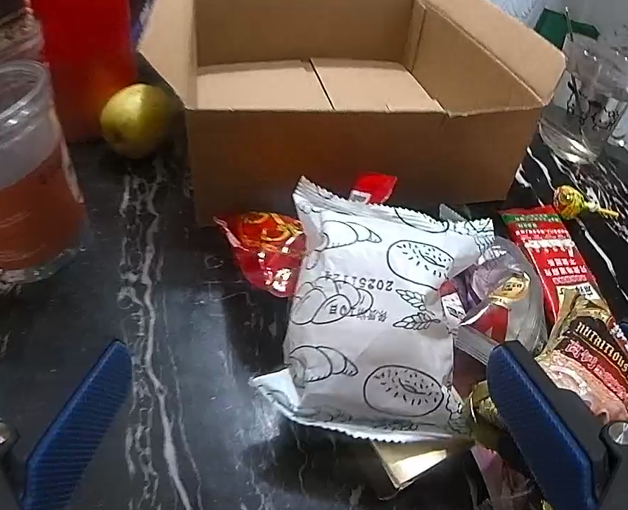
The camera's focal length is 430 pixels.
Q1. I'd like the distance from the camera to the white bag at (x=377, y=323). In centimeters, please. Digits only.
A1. 14.3

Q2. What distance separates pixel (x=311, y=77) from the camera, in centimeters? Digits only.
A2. 40.4

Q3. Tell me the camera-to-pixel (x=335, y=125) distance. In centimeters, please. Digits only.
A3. 22.8

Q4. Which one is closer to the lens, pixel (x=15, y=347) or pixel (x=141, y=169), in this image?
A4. pixel (x=15, y=347)

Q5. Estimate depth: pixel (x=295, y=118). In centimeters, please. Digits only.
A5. 22.1

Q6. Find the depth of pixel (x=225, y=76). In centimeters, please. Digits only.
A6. 39.7

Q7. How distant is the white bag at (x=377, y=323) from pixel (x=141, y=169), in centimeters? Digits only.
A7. 23.3

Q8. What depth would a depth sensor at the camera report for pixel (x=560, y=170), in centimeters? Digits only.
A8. 35.4

